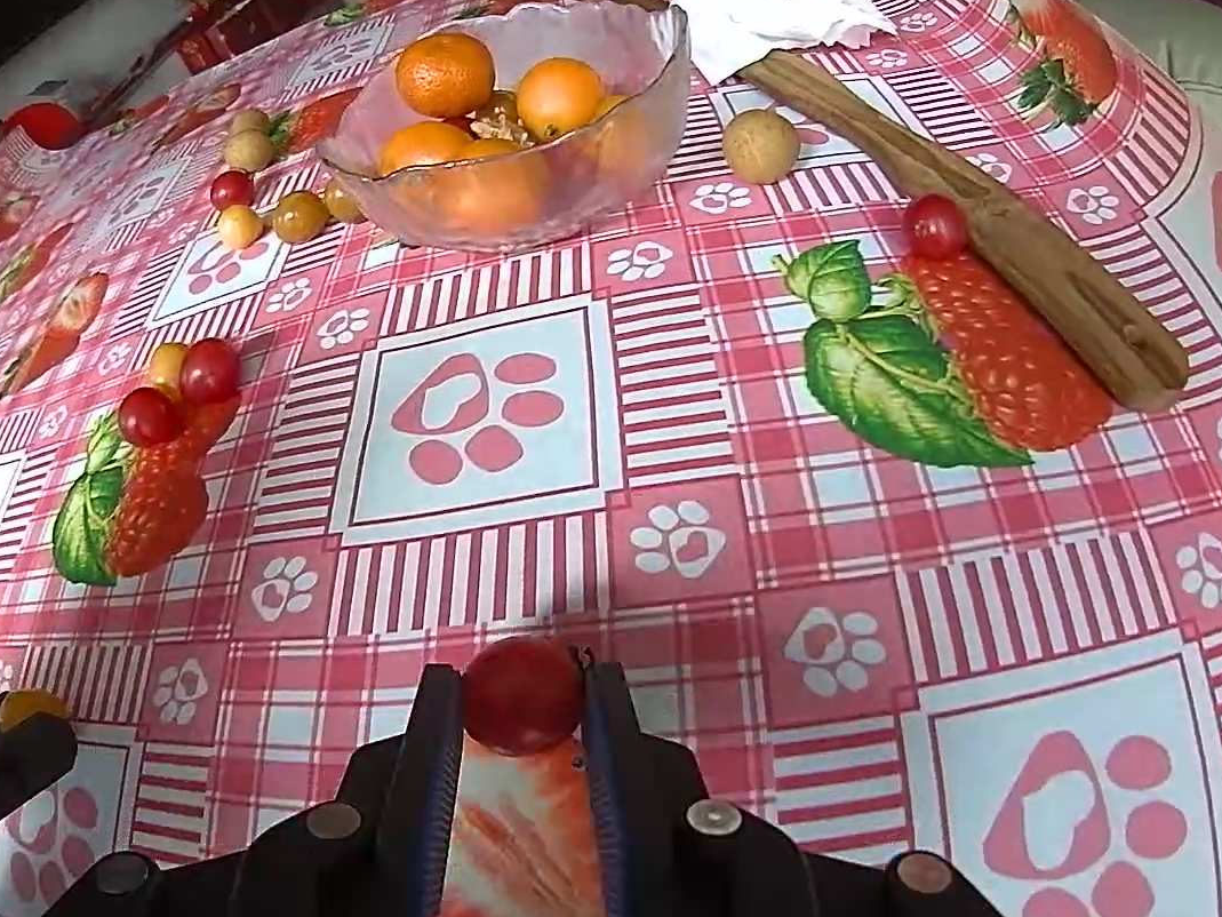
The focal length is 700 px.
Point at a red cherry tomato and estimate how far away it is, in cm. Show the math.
Position in the image: (522, 693)
Edge pixels: (520, 755), (525, 636)
Span in the image = √((525 − 520)² + (755 − 636)²) = 119 px
Actual span ≈ 2.1 cm
Distance = focal length × actual span / span in the image = 700 × 2.1 / 119 = 12.4 cm
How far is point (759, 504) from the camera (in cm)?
14.5
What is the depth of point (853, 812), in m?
0.108
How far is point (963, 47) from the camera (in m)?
0.205
